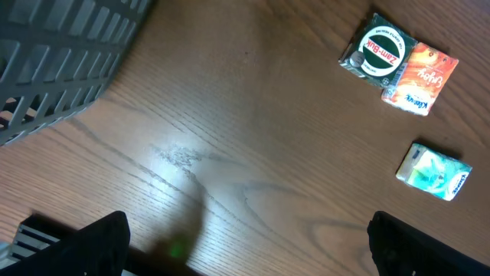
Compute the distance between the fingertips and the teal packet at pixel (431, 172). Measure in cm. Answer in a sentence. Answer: The Euclidean distance from the gripper fingertips to the teal packet at pixel (431, 172) is 32.7cm.
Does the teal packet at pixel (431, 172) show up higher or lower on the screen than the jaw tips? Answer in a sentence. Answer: The teal packet at pixel (431, 172) is higher in the photo.
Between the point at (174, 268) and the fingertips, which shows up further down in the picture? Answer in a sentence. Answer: In the picture, the point at (174, 268) appears further down.
